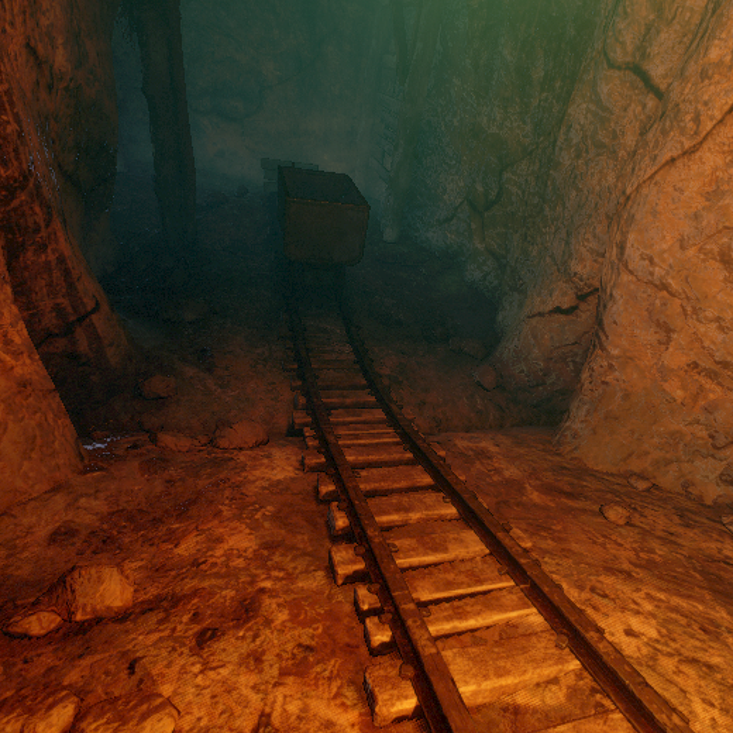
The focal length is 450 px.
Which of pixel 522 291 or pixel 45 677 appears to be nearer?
pixel 45 677

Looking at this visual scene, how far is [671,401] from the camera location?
358cm

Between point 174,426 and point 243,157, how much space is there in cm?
945

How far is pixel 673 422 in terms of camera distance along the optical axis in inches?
140

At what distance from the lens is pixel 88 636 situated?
71.4 inches

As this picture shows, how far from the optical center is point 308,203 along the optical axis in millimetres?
5558

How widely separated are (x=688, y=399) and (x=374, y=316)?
158 inches

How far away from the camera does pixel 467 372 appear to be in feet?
18.4

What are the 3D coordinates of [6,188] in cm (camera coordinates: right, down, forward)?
(-231, -113, 310)

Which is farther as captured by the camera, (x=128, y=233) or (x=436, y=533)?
(x=128, y=233)

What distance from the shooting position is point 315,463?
135 inches

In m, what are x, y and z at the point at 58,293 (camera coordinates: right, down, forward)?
(-2.39, -0.55, 3.67)

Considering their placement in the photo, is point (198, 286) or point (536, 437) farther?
point (198, 286)

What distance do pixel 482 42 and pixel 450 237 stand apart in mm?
3073

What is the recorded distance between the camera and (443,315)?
7.02 metres

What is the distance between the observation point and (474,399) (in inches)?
204

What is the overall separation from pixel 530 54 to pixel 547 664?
661 cm

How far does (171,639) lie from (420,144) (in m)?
9.72

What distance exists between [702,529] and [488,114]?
6.07 meters

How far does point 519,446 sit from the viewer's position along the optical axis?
415 centimetres

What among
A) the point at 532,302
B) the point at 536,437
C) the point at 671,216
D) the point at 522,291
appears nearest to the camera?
the point at 671,216

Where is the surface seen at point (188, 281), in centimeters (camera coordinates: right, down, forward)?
(-239, -112, 630)

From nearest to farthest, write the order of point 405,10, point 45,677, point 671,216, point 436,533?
1. point 45,677
2. point 436,533
3. point 671,216
4. point 405,10
